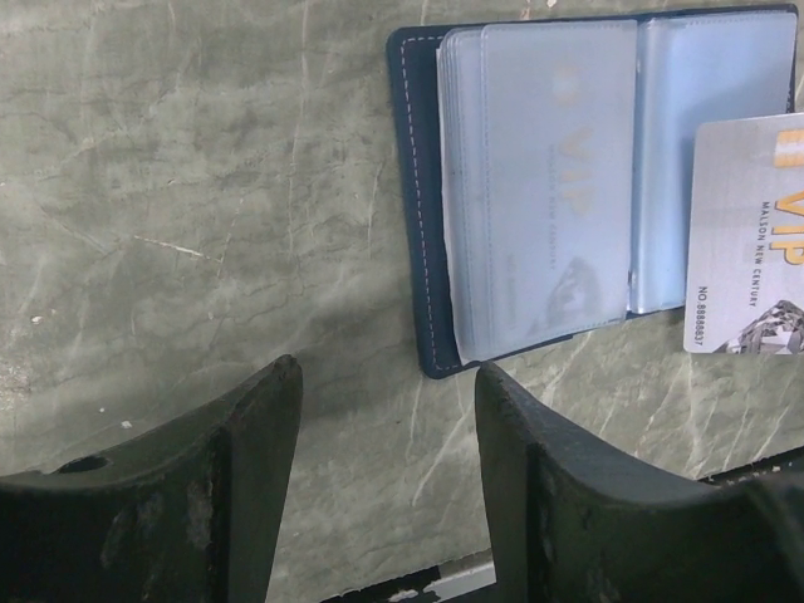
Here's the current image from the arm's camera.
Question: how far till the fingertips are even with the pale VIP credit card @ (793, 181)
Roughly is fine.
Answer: 5 cm

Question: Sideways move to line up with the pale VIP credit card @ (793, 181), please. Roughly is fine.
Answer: Right by 12 cm

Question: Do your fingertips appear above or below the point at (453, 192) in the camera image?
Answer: Below

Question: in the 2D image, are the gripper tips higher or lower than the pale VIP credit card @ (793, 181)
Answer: Lower

